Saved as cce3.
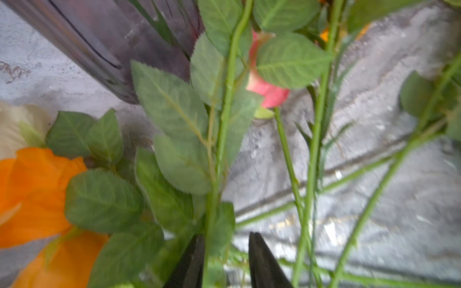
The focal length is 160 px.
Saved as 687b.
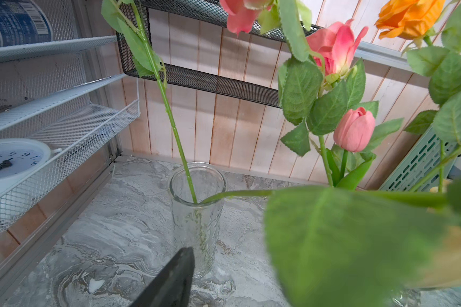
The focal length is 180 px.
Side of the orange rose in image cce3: left.
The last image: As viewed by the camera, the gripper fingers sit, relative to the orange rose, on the left.
